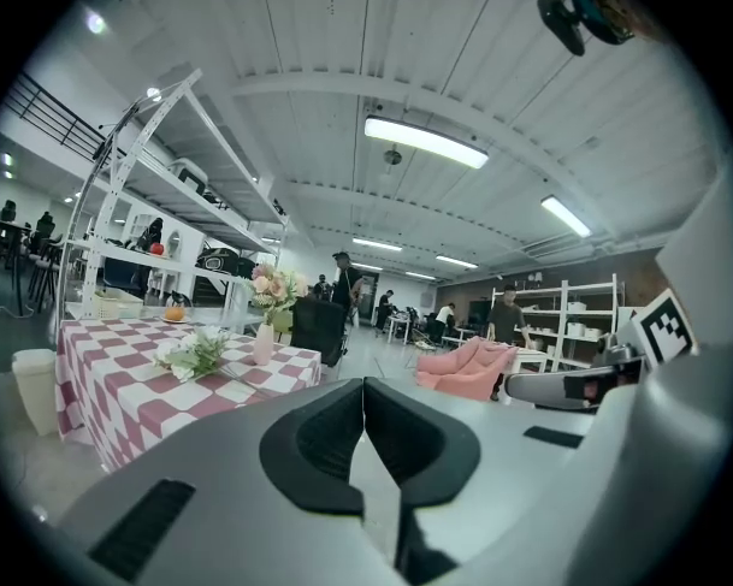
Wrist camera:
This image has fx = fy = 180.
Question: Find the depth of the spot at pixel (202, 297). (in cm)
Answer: 339 centimeters.

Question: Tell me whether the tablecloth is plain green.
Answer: No, the tablecloth has a checkered pattern in white and a dusky red.

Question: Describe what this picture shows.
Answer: A wide-angle view over a black-jawed gripper shows a large white-ceilinged room with a table of flowers, metal shelving, a pink draped seat and several people in the background.

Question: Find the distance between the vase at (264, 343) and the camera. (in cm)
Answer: 50 centimeters.

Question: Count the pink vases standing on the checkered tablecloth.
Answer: There is one pink vase on the tablecloth.

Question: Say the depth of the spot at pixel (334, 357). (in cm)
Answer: 162 centimeters.

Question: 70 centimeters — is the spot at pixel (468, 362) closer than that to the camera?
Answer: No.

